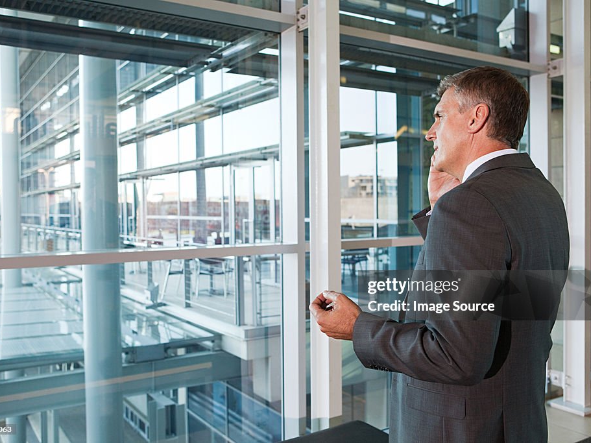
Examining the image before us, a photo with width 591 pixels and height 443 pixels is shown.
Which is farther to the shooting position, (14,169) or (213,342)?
(213,342)

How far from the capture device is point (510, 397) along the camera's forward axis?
1.32 metres

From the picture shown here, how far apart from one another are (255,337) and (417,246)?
110cm

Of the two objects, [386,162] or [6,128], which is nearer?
[6,128]

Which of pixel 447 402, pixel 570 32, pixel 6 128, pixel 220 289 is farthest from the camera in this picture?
pixel 570 32

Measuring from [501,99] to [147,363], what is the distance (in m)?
1.89

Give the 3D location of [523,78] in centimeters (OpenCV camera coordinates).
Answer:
(145, -91, 362)

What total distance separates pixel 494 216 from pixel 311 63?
1583 mm

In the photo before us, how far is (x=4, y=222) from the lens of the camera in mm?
2203

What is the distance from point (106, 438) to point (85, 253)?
839 mm

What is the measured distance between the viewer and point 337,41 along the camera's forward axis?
249 centimetres

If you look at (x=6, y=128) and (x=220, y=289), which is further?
(x=220, y=289)

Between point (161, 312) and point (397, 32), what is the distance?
1.89 m

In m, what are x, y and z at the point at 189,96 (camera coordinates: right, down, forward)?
(-0.48, -0.57, 2.57)

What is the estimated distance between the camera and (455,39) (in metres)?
3.29

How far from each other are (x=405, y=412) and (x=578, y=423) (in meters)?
2.40

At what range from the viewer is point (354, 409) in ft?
9.96

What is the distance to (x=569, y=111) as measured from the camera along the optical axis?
3.40m

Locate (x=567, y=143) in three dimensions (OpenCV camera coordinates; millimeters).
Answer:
(1639, -472, 3417)

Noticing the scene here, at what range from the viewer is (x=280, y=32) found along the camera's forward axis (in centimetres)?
271

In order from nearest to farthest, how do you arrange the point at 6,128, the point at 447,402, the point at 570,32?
the point at 447,402 → the point at 6,128 → the point at 570,32

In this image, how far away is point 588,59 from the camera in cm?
336

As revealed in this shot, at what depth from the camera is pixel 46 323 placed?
2.31 metres
